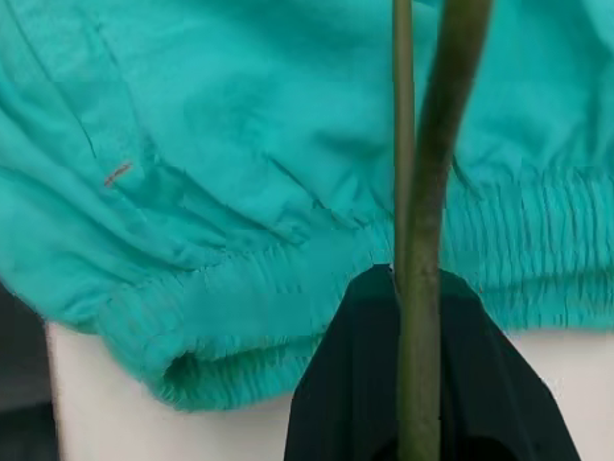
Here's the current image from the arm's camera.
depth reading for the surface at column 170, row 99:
115 mm
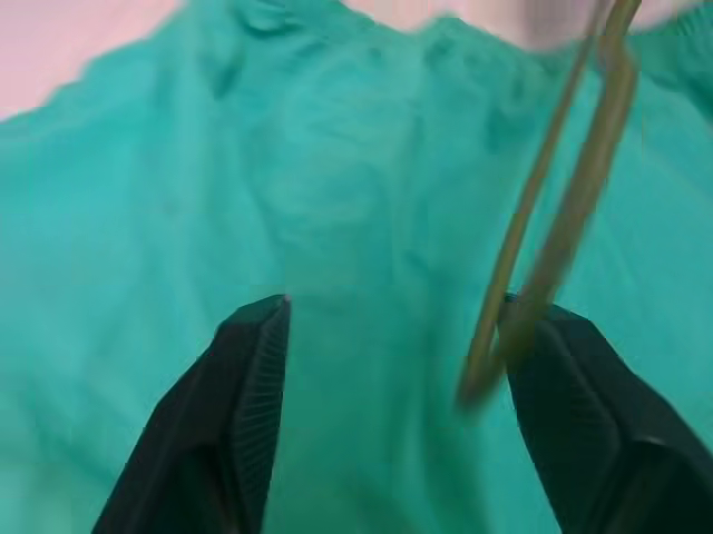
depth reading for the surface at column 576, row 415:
69 mm
